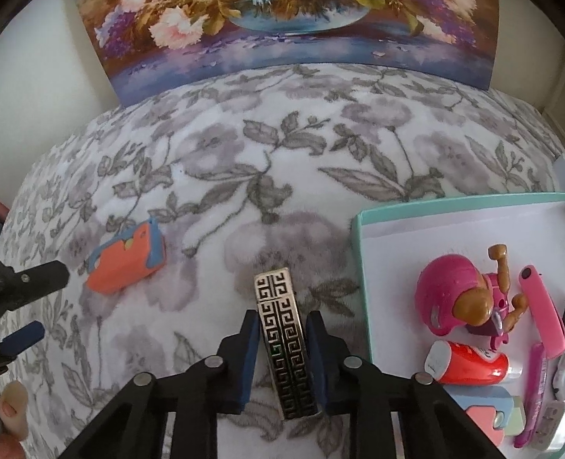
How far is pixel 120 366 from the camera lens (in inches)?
4.77

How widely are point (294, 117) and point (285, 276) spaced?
14.9 centimetres

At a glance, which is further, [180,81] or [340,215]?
[180,81]

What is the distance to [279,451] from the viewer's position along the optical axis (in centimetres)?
8.9

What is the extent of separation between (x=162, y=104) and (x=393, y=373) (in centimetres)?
37.9

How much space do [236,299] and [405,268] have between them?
102 millimetres

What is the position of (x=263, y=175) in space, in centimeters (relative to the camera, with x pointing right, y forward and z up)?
(-1.4, 17.3, 4.0)

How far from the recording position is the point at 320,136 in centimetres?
18.4

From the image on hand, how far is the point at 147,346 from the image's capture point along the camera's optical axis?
12.7 centimetres

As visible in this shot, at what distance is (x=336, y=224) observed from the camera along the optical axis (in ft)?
0.480

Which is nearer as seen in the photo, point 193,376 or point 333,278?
point 193,376

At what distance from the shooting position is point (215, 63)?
0.860ft

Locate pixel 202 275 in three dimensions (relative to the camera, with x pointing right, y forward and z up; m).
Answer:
(-0.052, 0.144, -0.029)

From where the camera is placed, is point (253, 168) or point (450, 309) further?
point (253, 168)

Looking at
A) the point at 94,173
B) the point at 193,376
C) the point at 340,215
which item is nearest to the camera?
the point at 193,376

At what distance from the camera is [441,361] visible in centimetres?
7.9

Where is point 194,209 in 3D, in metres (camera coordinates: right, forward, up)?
(-0.065, 0.169, 0.016)

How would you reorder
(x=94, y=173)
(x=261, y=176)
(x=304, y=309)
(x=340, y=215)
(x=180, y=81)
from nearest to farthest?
(x=304, y=309), (x=340, y=215), (x=261, y=176), (x=94, y=173), (x=180, y=81)

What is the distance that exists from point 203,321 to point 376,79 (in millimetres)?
297

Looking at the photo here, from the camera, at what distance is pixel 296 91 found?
0.222 meters

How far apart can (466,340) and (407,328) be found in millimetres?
43

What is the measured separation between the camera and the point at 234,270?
14.3 centimetres

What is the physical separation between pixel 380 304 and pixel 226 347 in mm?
84
